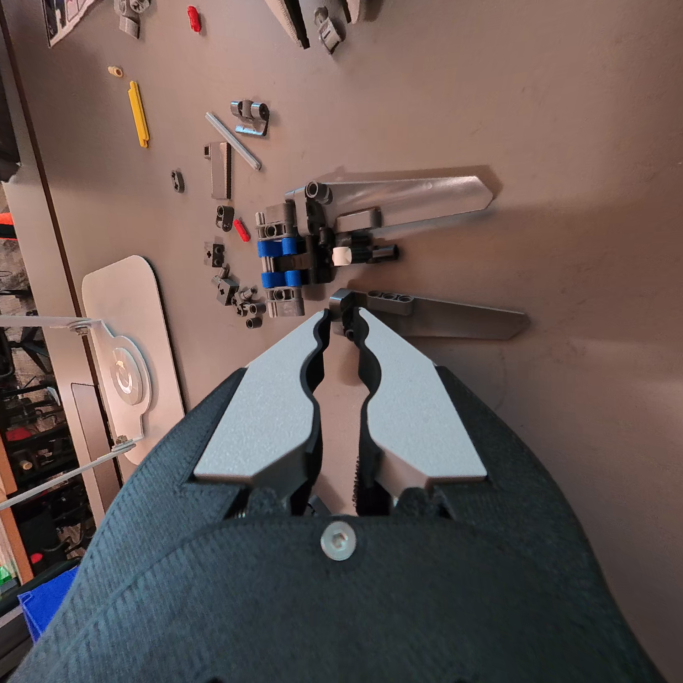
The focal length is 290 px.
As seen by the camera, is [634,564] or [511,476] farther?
[634,564]

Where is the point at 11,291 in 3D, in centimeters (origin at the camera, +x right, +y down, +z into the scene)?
(-344.4, -51.8, 299.1)

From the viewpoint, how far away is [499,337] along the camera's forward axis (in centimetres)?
12.1

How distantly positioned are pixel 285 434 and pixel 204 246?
17.6 centimetres

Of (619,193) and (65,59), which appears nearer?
(619,193)

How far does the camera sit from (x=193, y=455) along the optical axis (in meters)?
0.067

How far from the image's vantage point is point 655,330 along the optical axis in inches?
3.82

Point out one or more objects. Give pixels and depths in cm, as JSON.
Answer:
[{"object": "tabletop", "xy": [517, 92], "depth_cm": 10.4}]

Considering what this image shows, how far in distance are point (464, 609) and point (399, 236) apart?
130 millimetres

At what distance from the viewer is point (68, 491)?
3.070 meters

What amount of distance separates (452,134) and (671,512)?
0.539ft

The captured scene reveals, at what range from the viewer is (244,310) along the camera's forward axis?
19.6 centimetres

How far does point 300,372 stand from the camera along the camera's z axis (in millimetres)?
92

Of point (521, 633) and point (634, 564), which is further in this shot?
point (634, 564)

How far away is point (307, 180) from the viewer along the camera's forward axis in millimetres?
156

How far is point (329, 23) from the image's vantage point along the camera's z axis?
5.01 inches

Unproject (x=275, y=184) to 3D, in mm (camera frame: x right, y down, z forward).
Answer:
(-38, -92, 168)

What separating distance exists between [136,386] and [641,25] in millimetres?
383
